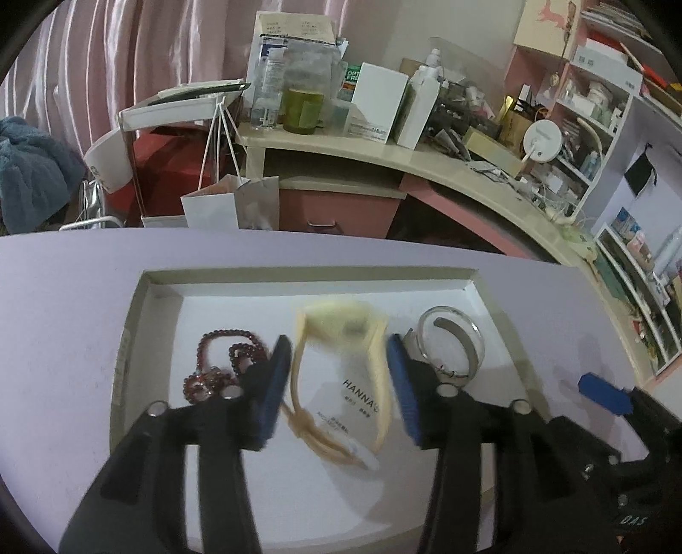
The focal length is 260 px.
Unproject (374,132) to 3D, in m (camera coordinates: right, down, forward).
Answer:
(0.080, -0.348, 0.553)

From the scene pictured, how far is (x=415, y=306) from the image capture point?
0.731 feet

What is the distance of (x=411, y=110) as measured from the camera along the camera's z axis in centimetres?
52.7

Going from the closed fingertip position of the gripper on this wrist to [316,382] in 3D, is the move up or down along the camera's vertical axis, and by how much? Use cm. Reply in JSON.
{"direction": "down", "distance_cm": 3.3}

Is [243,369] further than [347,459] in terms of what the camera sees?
Yes

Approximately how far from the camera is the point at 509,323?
210mm

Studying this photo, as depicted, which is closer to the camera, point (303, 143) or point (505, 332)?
point (505, 332)

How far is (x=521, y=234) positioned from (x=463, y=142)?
0.358 m

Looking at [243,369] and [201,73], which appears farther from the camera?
[201,73]

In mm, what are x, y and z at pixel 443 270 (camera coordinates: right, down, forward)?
(96, -7, 232)

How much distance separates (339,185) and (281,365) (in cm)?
52.8

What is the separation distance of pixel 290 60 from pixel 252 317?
0.528 metres

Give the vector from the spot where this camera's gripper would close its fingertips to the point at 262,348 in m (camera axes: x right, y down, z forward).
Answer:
(-0.052, 0.013, 0.037)

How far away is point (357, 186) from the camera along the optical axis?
0.578 meters

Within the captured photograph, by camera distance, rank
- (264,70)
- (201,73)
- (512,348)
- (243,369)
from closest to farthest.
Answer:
(243,369) < (512,348) < (264,70) < (201,73)

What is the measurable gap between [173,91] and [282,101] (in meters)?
0.287

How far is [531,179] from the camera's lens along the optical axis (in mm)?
682

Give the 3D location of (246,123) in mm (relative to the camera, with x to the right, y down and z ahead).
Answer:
(-203, -334, 467)

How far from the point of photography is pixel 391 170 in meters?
0.642

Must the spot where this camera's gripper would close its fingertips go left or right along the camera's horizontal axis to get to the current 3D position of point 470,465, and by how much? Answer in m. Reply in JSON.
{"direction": "right", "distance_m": 0.032}

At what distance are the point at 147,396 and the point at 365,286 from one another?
0.186 m

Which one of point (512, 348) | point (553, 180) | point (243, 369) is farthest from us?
point (553, 180)

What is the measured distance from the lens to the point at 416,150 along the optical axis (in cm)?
61.1

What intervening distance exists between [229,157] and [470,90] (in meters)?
0.829

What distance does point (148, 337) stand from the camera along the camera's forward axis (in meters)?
0.142

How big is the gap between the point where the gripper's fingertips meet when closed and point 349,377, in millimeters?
51

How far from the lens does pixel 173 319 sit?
16.3 cm
